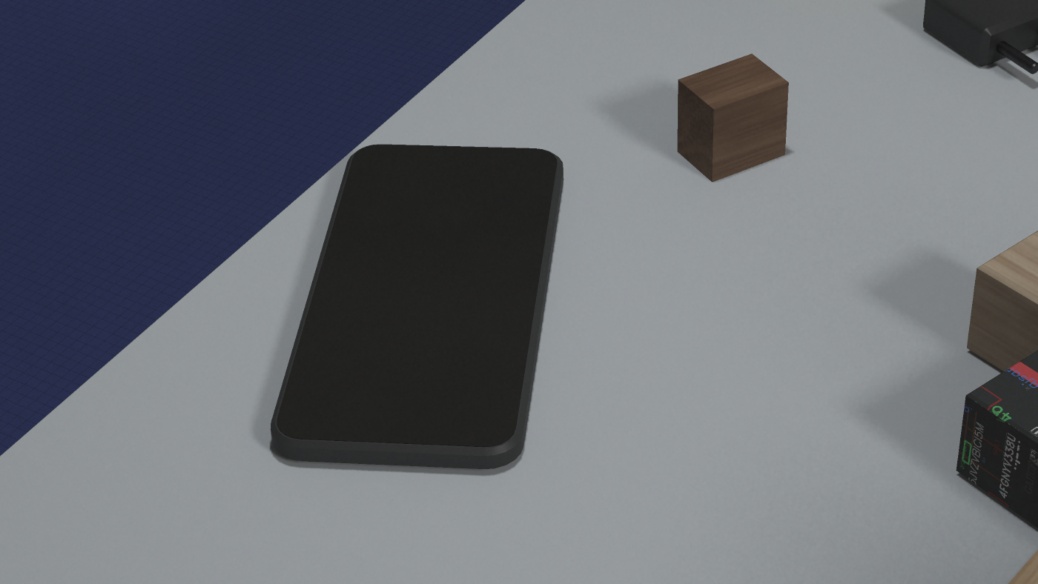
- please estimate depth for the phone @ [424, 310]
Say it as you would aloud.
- Sixty-two centimetres
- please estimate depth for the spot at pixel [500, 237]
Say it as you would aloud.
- Sixty-five centimetres
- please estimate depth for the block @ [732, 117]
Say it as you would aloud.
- Sixty-seven centimetres
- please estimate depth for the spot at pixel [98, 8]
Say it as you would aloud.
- Two hundred forty-three centimetres
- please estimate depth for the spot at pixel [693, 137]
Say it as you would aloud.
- Sixty-eight centimetres
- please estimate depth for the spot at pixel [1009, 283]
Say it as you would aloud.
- Fifty-eight centimetres
